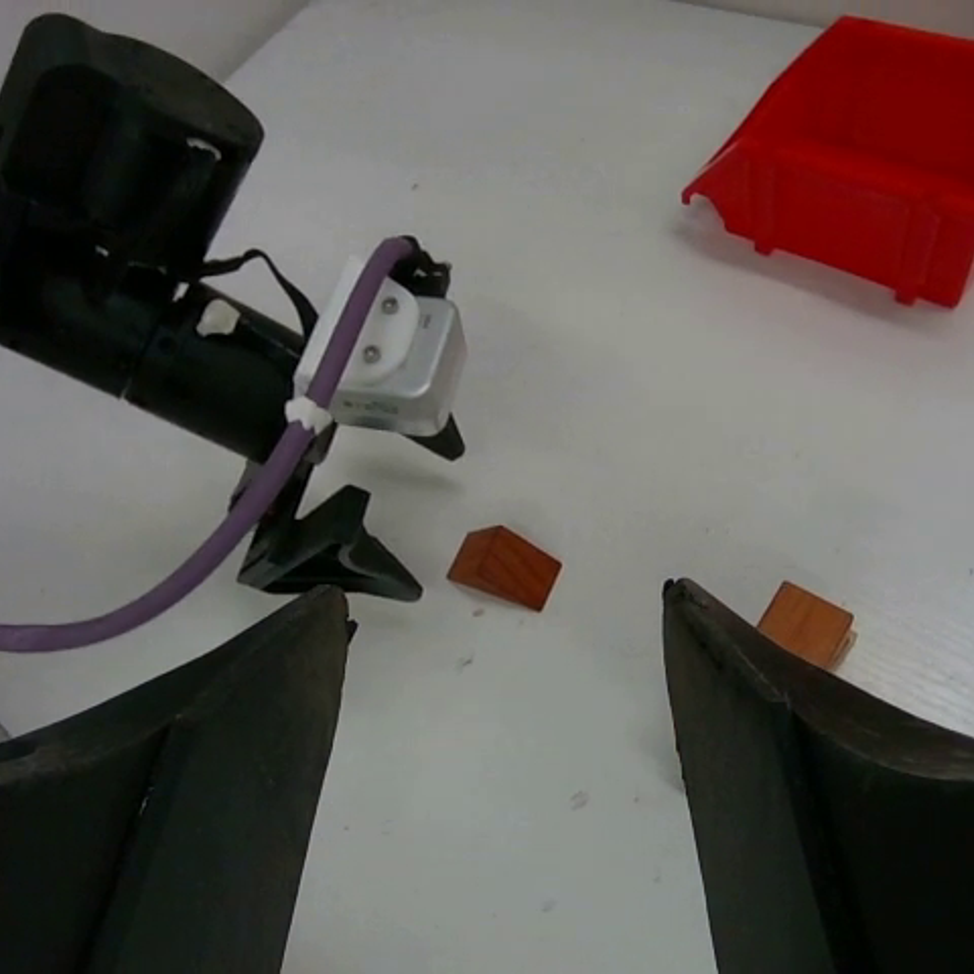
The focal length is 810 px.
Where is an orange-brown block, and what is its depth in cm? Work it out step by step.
Pixel: (498, 563)
Opposite edges: (462, 546), (550, 590)
Apparent size = √((550 - 462)² + (590 - 546)²) = 98 px
Physical size ≈ 5.3 cm
Distance = focal length · physical size / apparent size = 810 · 5.3 / 98 = 43.8 cm
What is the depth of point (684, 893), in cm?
33.8
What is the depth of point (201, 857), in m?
0.085
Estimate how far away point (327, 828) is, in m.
0.387
